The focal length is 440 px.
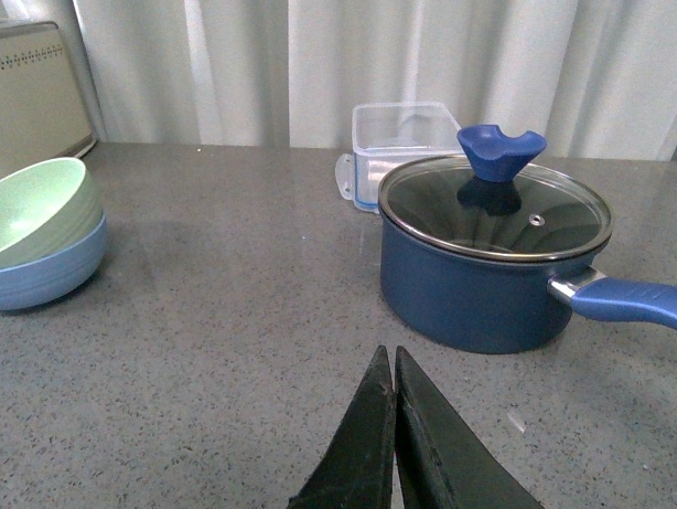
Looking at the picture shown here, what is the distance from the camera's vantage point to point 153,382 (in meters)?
0.295

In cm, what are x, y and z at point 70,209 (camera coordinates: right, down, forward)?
(-20.0, -3.4, 32.7)

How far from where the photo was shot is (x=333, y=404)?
0.278 metres

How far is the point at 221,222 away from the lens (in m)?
0.491

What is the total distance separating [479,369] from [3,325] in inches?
14.38

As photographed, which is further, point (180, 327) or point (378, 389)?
point (180, 327)

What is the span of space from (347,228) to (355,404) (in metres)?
0.405

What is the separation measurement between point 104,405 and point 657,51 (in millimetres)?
755

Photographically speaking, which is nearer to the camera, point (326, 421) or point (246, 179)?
point (326, 421)

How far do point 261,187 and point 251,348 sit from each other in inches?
11.81

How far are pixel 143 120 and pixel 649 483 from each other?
0.757 meters

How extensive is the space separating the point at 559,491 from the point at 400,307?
15.5 centimetres

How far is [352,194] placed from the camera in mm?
530

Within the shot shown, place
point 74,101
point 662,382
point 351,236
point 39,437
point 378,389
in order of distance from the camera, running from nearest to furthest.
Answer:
point 378,389 → point 39,437 → point 662,382 → point 351,236 → point 74,101

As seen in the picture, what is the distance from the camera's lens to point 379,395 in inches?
3.17

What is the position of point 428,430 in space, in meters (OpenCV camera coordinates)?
(0.015, 0.029, 0.072)

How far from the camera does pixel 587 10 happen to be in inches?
22.75

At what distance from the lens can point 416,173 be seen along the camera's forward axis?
36.9cm

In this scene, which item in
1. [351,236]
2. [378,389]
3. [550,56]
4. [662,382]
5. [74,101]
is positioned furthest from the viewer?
[74,101]

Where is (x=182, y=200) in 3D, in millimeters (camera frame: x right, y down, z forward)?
(-192, -67, 543)

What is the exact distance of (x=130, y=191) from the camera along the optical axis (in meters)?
0.567

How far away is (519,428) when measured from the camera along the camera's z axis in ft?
0.860

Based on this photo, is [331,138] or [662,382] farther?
[331,138]
